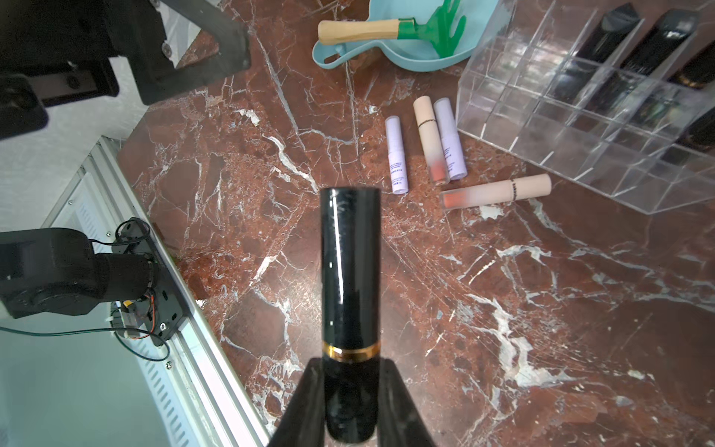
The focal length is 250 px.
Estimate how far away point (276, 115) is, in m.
0.360
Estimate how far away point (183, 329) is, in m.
0.360
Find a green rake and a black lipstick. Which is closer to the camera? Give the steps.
Green rake: pixel (425, 27), depth ≈ 28.5 cm
Black lipstick: pixel (350, 270), depth ≈ 7.6 cm
Comparison: 7.6 < 28.5
Closer to the camera: black lipstick
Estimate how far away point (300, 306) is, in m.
0.303
